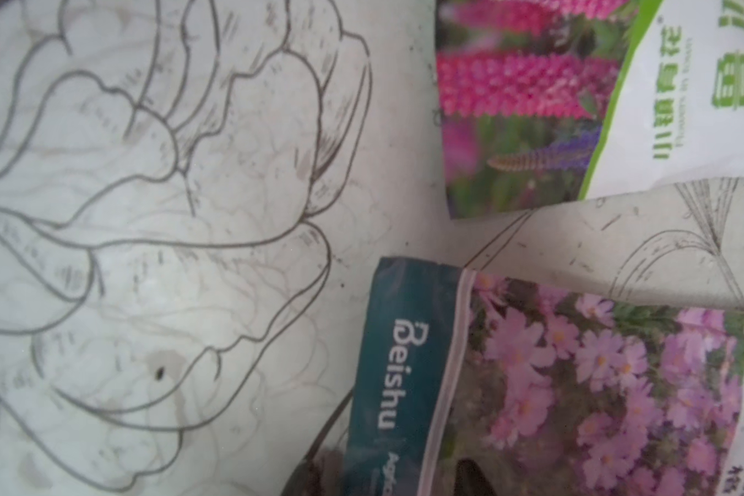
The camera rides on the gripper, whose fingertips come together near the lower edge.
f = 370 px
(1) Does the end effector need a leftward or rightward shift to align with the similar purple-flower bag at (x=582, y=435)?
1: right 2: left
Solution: 1: right
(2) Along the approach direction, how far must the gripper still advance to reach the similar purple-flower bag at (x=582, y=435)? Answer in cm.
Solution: 1.6 cm
